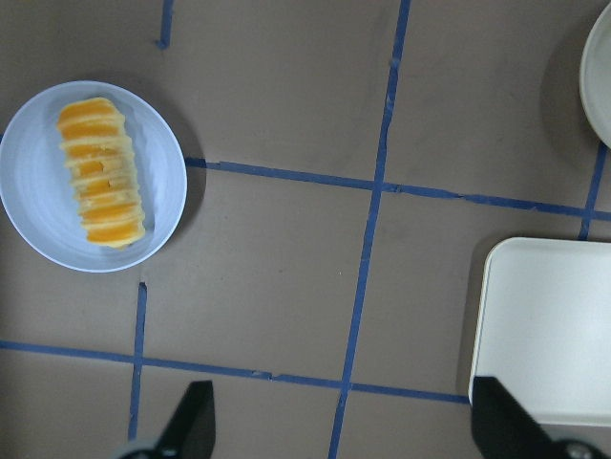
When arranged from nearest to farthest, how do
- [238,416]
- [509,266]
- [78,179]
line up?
[78,179]
[509,266]
[238,416]

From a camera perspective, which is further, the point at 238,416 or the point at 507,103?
the point at 238,416

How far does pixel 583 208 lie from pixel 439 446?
12.77 inches

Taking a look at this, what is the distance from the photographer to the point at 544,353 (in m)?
0.515

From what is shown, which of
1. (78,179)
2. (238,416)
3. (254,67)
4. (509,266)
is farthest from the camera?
(238,416)

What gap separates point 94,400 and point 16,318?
0.430 ft

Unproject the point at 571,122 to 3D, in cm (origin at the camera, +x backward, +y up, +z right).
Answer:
(-47.7, 11.5, 28.4)

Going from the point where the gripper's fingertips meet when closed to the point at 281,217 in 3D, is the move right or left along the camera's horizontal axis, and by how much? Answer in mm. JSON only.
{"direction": "left", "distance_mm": 41}

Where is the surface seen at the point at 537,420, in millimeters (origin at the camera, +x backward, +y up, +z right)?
(-527, -227, 275)

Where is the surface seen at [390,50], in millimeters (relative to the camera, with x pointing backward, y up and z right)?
(-465, 188, 87)

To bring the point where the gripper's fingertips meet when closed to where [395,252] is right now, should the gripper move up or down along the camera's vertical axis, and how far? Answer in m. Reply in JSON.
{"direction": "up", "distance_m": 0.031}

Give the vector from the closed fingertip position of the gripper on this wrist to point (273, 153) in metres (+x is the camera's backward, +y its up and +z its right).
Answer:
(-0.323, 0.140, -0.049)

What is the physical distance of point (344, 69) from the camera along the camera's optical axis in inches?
18.44

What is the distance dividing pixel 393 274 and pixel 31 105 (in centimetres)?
42.3

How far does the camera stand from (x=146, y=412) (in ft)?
1.749

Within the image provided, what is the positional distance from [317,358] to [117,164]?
12.01 inches

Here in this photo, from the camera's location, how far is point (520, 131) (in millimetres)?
479

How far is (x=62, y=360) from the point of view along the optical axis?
1.716 feet

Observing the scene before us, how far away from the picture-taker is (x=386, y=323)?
0.514 m

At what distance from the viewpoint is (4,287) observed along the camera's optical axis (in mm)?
509

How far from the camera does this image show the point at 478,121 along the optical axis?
47.7 centimetres

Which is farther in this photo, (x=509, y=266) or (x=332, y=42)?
(x=509, y=266)

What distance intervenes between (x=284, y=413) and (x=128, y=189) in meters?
0.314

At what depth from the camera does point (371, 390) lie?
0.527 m

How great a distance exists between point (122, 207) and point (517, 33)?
0.446m

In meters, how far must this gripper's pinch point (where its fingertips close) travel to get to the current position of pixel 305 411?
0.406

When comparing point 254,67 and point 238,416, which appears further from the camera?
point 238,416
